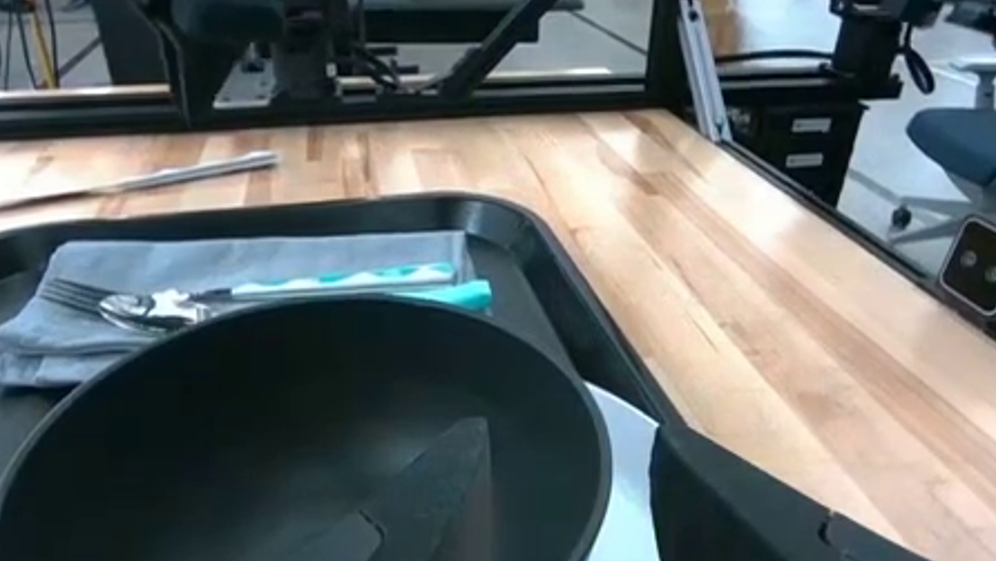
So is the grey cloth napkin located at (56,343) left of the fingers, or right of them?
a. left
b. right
a
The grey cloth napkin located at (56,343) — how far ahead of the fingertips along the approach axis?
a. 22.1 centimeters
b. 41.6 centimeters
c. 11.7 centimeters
a
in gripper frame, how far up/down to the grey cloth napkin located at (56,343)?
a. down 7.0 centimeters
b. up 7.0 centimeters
a
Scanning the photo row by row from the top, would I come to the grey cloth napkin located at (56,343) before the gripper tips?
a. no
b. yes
b
